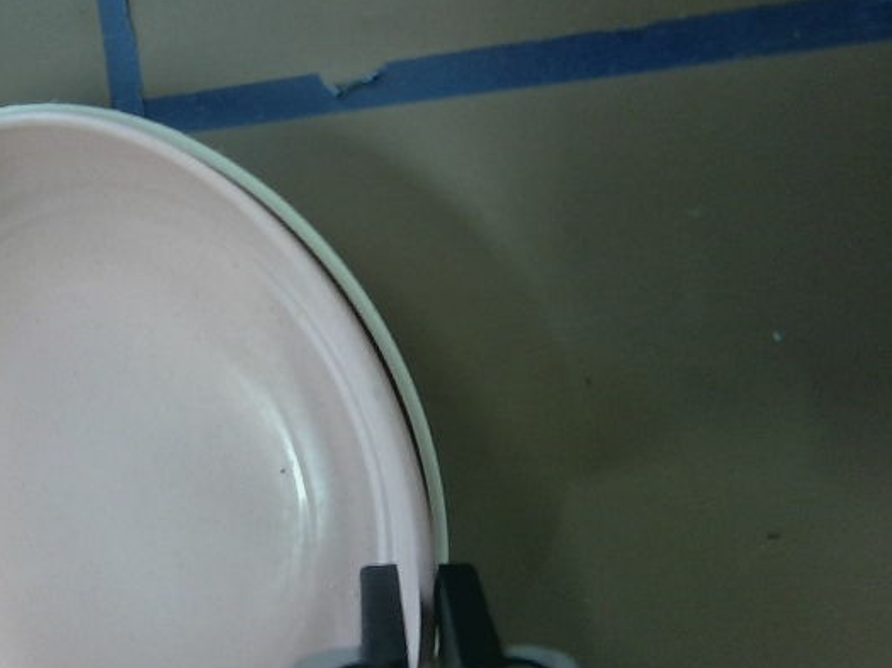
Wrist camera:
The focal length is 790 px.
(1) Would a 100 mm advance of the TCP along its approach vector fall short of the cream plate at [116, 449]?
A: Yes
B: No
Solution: B
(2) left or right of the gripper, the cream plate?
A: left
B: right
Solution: A
